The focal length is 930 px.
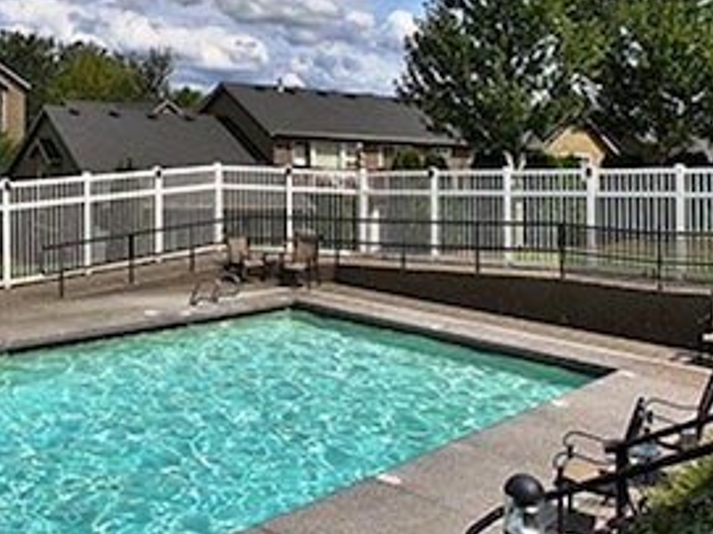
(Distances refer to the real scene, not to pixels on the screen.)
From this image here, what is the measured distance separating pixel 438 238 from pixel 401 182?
1505 millimetres

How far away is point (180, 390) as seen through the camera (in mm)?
11011

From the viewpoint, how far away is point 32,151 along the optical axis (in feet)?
111

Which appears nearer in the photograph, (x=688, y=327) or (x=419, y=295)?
(x=688, y=327)

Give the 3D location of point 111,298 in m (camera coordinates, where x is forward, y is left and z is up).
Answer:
(15.20, 4.13, -0.53)

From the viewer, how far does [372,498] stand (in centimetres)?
656

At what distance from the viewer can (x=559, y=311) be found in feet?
48.5

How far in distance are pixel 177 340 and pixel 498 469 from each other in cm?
712

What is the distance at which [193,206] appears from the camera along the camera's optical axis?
18.7m

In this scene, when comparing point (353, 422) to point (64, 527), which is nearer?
point (64, 527)

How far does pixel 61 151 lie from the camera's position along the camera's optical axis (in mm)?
31616

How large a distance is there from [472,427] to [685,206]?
755cm

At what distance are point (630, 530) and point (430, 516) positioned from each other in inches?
121

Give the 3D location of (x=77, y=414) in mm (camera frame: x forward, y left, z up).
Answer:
(9746, 3038, -1611)

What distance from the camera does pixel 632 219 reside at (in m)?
16.7

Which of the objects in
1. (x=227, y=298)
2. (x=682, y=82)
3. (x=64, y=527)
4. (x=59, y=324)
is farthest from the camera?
(x=682, y=82)

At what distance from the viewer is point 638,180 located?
16.7 meters

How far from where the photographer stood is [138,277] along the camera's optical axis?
55.5 ft

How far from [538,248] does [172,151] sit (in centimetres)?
2021

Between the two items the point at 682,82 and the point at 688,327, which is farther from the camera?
the point at 682,82

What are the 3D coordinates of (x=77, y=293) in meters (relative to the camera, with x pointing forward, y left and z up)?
(15.44, 4.80, -0.45)

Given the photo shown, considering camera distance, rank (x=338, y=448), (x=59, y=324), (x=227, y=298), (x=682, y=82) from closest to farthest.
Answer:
1. (x=338, y=448)
2. (x=59, y=324)
3. (x=227, y=298)
4. (x=682, y=82)

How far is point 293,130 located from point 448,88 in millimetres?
11716
